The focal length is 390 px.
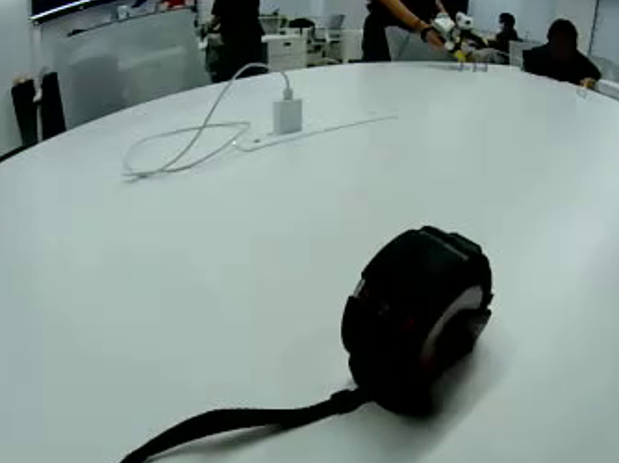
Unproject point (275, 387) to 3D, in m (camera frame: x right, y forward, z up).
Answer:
(-0.022, 0.214, -0.089)

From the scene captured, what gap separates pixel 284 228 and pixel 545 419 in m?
0.27

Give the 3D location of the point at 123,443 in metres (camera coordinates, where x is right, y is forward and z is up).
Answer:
(-0.114, 0.183, -0.112)

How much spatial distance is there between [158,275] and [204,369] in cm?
11.8

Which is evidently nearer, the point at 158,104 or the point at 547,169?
the point at 547,169

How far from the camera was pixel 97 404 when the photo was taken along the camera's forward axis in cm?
20.6

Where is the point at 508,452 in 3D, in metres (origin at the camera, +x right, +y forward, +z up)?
(0.102, 0.161, -0.115)

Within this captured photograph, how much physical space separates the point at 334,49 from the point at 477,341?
5806 millimetres

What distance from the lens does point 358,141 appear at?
56.6 centimetres

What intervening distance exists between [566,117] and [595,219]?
25.21 inches

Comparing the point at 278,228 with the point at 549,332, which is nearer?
the point at 549,332

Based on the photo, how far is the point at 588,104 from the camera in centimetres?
109.0

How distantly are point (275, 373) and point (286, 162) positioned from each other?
0.33m

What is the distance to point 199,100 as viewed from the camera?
0.90 m

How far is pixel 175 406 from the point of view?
0.20 metres

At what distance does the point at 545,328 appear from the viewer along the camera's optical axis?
235 mm

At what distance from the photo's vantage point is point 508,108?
2.738 ft

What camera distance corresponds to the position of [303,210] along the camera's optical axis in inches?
15.40

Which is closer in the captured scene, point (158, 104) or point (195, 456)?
point (195, 456)

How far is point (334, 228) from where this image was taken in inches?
14.06

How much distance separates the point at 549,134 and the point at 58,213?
2.808ft

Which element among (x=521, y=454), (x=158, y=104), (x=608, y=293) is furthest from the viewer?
(x=158, y=104)

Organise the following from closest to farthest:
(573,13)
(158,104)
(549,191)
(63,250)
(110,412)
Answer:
(110,412), (63,250), (549,191), (158,104), (573,13)
